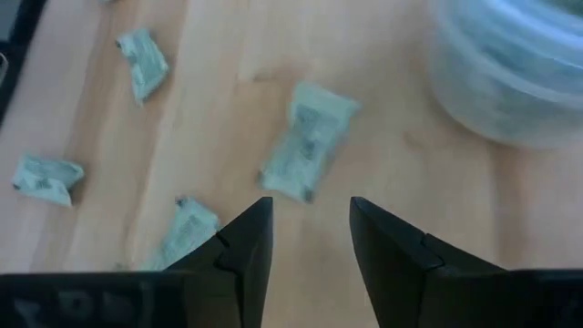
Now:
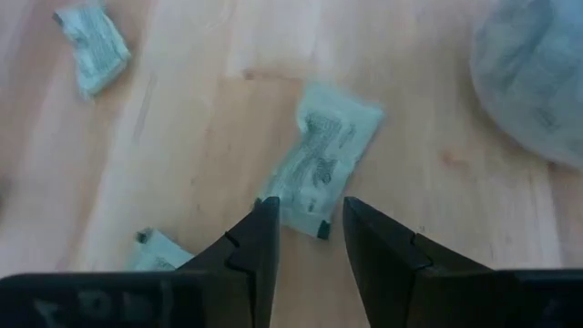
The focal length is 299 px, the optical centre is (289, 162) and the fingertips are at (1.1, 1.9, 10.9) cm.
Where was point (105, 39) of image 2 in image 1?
[150, 57]
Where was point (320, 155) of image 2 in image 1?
[307, 139]
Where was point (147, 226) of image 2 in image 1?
[184, 194]
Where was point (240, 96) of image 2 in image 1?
[249, 95]
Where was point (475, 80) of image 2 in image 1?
[429, 77]
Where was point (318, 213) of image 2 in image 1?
[303, 183]
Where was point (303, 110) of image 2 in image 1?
[295, 105]
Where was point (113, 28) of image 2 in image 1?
[156, 48]
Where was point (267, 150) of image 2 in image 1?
[268, 137]
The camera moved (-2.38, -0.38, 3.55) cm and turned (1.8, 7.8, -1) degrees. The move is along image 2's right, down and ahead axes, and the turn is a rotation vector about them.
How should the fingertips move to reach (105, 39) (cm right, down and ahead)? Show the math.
Same point in image 1: (150, 57)
Lens distortion: small
Without the rotation = (150, 57) rotated by (-1.8, -7.8, 1) degrees = (101, 57)
Parallax in y = 57 - 39 = 18 px
Pixels from centre = 57 - 162 = -105 px
Depth = (focal length · move down - pixels from centre · move ahead) / parallax = (299 · (-0.38) - (-105) · 3.55) / 18 = (-113.62 - (-372.75)) / 18 = 259.13 / 18 = 14.4 cm
Right of the camera ≈ -9.0 cm
Down from the camera ≈ -6.0 cm
Offset = (right, down, depth) - fingertips = (-9.0, -6.0, 14.4) - (1.1, 1.9, 10.9) = (-10.1, -7.9, 3.5) cm
Between the fingers? no
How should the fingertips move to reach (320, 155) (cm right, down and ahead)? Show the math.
Same point in image 1: (307, 139)
Lens distortion: small
Without the rotation = (307, 139) rotated by (-1.8, -7.8, 1) degrees = (267, 148)
Parallax in x = 267 - 320 = -53 px
Pixels from centre = 267 - 289 = -22 px
Depth = (focal length · move right - pixels from centre · move ahead) / parallax = (299 · (-2.38) - (-22) · 3.55) / (-53) = (-711.62 - (-78.1)) / (-53) = -633.52 / (-53) = 12.0 cm
Right of the camera = (x - centre x) · depth / focal length = (320 - 289) · 12.0 / 299 = 1.2 cm
Down from the camera = (y - centre y) · depth / focal length = (155 - 162) · 12.0 / 299 = -0.3 cm
Offset = (right, down, depth) - fingertips = (1.2, -0.3, 12.0) - (1.1, 1.9, 10.9) = (0.1, -2.2, 1.1) cm
Between the fingers? no
